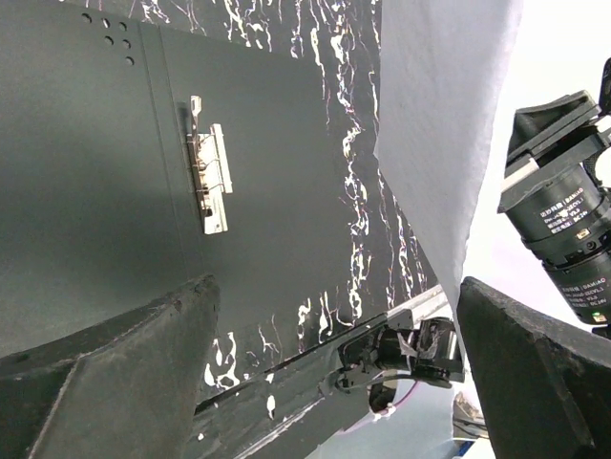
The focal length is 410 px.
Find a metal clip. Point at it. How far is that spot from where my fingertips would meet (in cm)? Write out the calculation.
Where the fingertips would meet: pixel (336, 282), depth ≈ 14.9 cm
Metal clip: pixel (208, 153), depth ≈ 41.0 cm
Forward = object depth - fingertip depth = 41.0 - 14.9 = 26.1 cm
Right of the fingertips ≈ -13.1 cm
Down from the fingertips ≈ -9.7 cm
Distance = √(forward² + right² + down²) = √(26.1² + (-13.1)² + (-9.7)²) = 30.8 cm
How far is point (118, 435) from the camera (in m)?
0.083
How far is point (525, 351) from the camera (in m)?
0.093
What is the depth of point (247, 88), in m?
0.469
